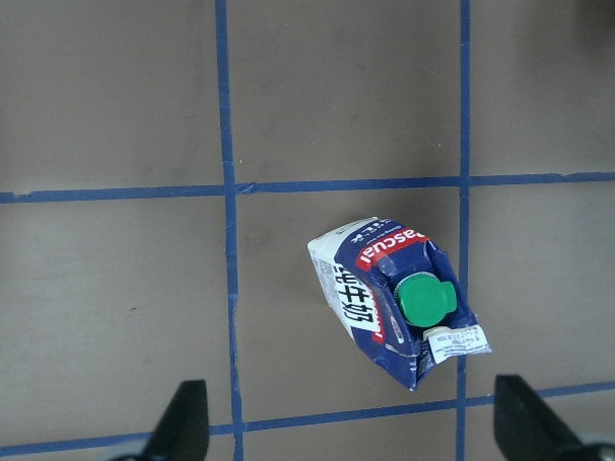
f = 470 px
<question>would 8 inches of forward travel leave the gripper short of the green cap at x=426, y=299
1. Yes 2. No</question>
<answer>2</answer>
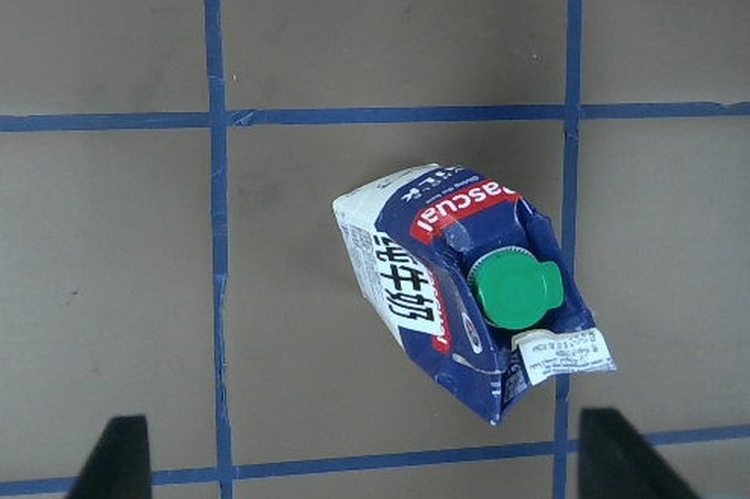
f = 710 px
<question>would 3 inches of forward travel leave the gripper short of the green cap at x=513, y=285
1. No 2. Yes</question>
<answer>2</answer>
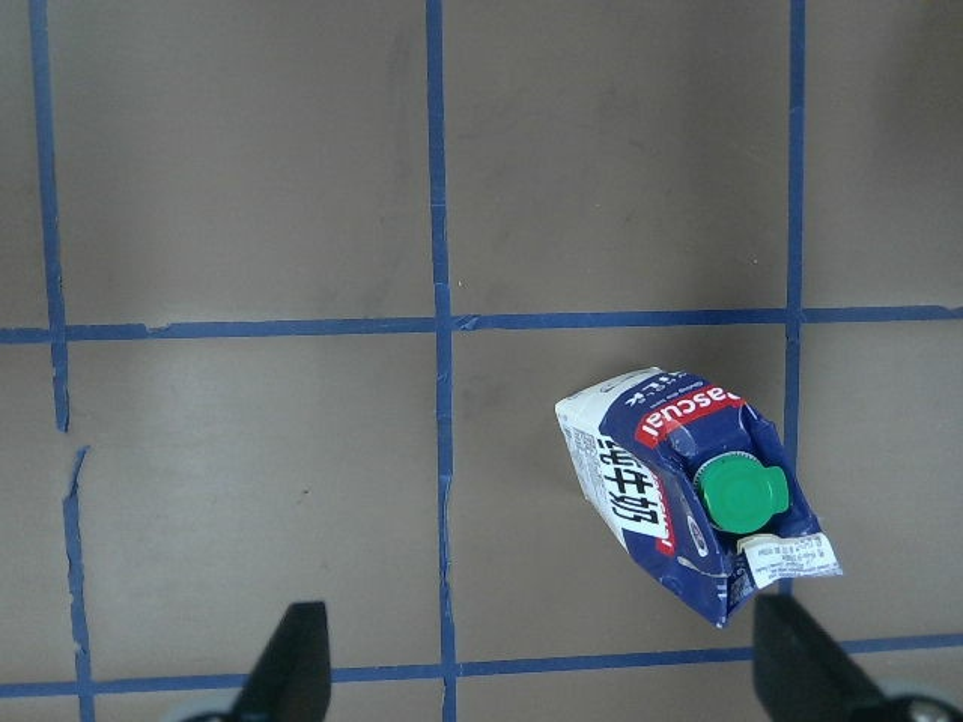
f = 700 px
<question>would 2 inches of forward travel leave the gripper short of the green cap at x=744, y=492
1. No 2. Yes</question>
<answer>2</answer>
